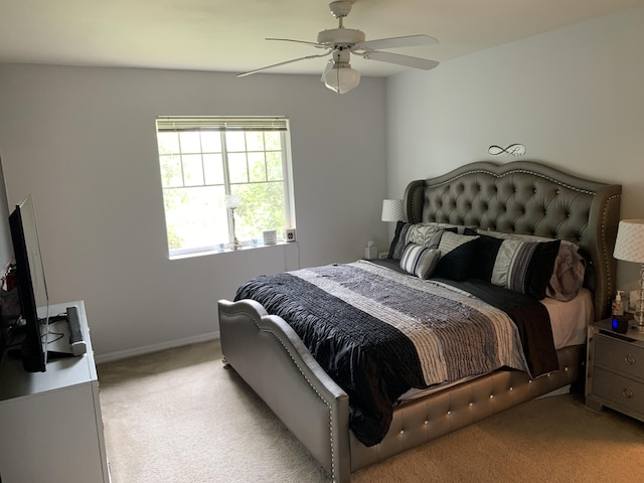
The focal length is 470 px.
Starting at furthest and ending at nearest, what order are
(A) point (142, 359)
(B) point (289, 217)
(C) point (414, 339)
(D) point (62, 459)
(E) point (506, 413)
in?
(B) point (289, 217)
(A) point (142, 359)
(E) point (506, 413)
(C) point (414, 339)
(D) point (62, 459)

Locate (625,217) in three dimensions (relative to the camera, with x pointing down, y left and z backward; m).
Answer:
(-0.15, -1.89, -2.92)

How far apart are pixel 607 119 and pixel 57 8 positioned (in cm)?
315

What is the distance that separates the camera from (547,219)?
3270 millimetres

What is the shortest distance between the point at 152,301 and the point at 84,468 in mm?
2149

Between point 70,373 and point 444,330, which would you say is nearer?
point 70,373

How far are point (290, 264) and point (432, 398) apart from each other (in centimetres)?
240

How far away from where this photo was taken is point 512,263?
3047 millimetres

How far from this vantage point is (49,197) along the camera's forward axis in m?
3.58

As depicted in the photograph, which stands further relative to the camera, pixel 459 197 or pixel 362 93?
pixel 362 93

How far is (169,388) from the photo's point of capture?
3.38 m

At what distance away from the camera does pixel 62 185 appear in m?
3.61

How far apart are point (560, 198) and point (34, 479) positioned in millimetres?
3302

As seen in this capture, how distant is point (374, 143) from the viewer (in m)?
4.89

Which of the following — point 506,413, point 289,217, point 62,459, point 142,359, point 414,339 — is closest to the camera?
point 62,459

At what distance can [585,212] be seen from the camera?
3008 mm

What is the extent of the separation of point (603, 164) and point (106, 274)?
373 centimetres

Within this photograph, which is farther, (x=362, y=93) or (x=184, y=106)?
(x=362, y=93)

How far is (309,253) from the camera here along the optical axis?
15.4ft

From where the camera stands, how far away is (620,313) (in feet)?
9.32

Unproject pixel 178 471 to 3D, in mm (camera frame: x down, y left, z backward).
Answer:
(1218, 760, -2482)

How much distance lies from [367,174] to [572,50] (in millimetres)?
2225

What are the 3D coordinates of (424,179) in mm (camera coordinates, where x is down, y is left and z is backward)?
(-595, -982, -4504)
